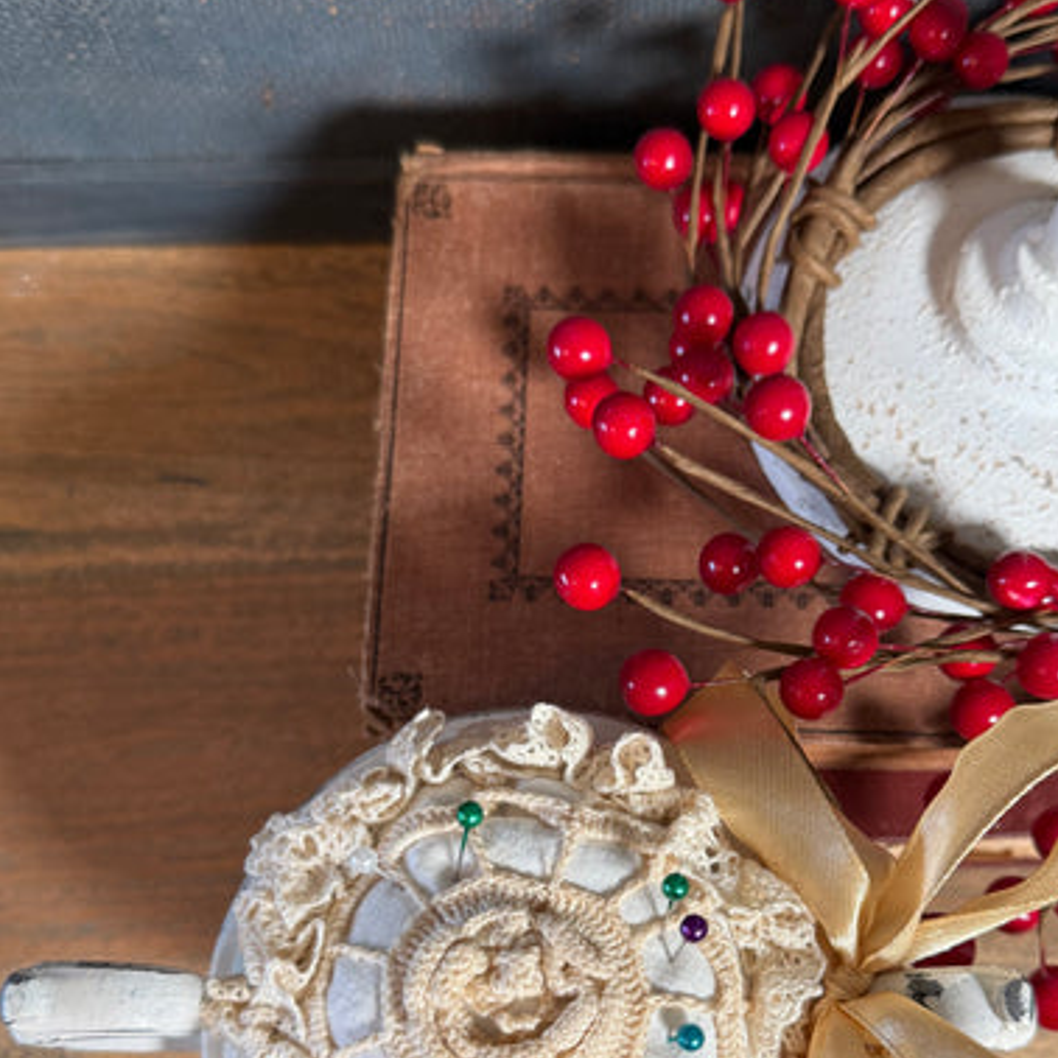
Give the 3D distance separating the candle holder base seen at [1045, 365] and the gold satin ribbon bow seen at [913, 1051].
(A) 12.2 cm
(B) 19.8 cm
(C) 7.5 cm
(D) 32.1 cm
(A) 12.2 cm
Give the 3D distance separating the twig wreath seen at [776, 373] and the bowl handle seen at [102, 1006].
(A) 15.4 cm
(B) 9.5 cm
(A) 15.4 cm
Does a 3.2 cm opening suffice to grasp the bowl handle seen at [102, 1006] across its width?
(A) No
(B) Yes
(B) Yes
